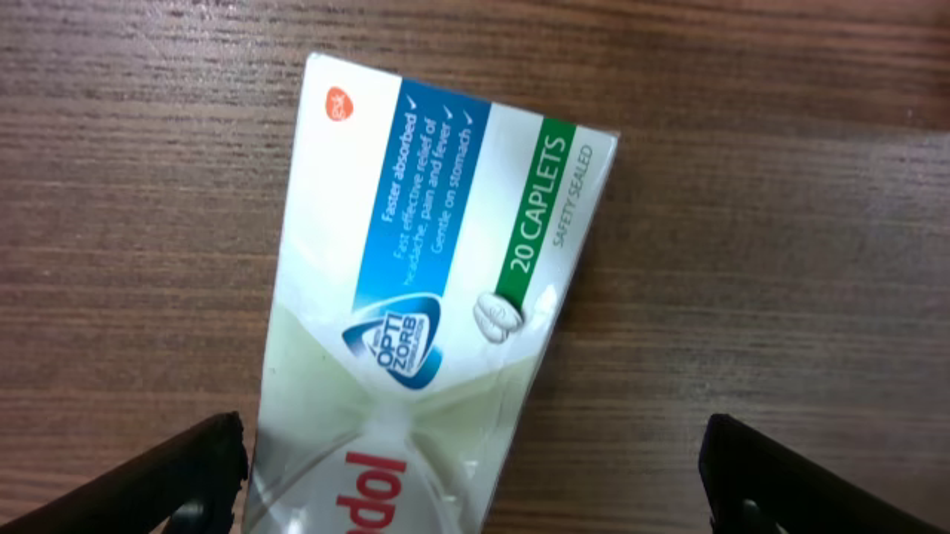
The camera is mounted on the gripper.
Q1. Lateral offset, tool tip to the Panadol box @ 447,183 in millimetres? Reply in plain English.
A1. 4 mm to the left, more or less.

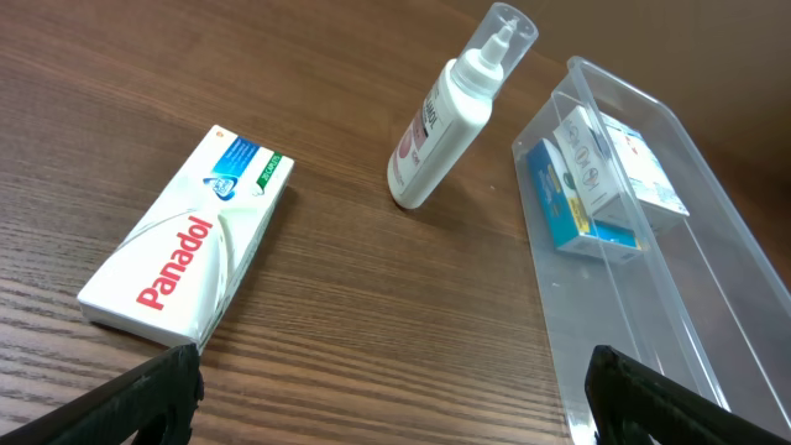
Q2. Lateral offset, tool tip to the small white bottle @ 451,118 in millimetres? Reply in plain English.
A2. 32 mm to the right, more or less.

